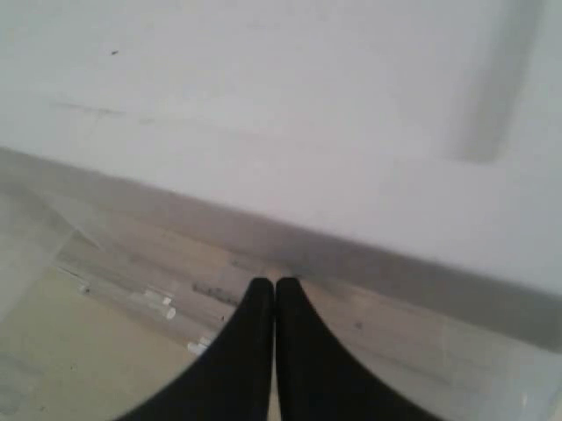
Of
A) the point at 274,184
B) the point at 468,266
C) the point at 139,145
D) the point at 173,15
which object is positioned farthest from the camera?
the point at 173,15

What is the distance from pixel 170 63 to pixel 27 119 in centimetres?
4.7

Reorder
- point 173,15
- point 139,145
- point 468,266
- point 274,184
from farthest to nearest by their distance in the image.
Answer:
1. point 173,15
2. point 139,145
3. point 274,184
4. point 468,266

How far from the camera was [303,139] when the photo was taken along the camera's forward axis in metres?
0.094

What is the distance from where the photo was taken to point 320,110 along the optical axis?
3.85 inches

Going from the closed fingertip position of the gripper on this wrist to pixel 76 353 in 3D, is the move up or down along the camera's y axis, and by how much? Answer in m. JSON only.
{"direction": "down", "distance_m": 0.102}

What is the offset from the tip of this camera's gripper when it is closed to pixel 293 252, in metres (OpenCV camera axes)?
(0.003, -0.020, -0.036)

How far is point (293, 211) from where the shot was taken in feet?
0.254

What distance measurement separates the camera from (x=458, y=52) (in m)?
0.094

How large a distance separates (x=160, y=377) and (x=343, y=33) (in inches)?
11.74

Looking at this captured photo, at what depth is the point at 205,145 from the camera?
0.098m

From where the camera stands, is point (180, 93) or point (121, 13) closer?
point (180, 93)

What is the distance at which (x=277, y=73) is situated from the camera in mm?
112

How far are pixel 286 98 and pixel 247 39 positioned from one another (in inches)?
1.38

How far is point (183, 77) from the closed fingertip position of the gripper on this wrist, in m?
0.071

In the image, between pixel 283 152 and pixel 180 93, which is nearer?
pixel 283 152

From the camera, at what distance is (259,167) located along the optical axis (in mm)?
88

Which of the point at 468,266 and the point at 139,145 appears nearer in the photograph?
the point at 468,266

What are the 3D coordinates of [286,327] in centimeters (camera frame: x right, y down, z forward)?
(0.1, 2.8, 8.9)

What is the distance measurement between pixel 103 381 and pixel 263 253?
0.312 metres

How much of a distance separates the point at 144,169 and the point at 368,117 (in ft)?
0.169

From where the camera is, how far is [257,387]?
0.069m

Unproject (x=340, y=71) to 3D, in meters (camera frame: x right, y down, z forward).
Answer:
(0.015, -0.029, 0.105)

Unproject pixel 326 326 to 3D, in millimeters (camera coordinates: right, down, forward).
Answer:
(10, 28, 91)

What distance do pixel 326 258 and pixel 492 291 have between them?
0.091 ft

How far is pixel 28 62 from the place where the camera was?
0.165 metres

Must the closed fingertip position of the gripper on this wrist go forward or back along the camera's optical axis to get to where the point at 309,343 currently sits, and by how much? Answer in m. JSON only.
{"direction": "back", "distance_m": 0.037}
